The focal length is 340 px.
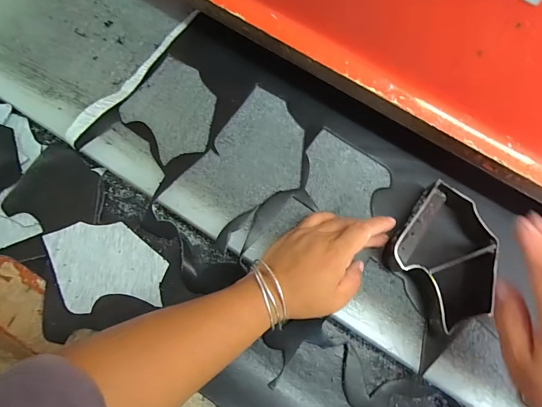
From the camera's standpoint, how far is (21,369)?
0.691 feet

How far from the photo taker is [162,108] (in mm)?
423

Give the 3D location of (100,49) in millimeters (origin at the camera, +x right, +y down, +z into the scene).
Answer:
(-213, -192, 439)

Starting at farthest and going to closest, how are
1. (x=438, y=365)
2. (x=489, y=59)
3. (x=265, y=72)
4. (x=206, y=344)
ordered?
(x=265, y=72) > (x=438, y=365) > (x=489, y=59) > (x=206, y=344)

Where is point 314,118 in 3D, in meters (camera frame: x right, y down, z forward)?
(0.054, -0.104, 0.424)

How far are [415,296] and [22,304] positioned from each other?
41.5 centimetres

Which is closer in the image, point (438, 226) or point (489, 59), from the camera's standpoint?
point (489, 59)

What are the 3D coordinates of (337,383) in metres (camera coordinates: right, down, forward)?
(0.073, 0.196, 0.369)

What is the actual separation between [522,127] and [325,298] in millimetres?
250

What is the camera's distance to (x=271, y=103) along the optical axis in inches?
16.98

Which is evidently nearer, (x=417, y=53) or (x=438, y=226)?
(x=417, y=53)

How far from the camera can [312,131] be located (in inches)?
16.55

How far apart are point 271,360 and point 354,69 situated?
0.324 m

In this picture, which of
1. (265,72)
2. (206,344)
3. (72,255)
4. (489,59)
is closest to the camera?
(206,344)

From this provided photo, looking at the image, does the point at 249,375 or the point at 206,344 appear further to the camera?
the point at 249,375

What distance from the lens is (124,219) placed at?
16.18 inches

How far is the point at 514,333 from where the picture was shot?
25.7 centimetres

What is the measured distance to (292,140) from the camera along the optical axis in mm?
418

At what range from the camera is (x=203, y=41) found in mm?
442

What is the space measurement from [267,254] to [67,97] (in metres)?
0.307

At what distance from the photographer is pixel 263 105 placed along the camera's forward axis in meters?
0.430

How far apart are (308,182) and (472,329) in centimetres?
23.6

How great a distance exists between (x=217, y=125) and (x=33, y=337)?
300mm
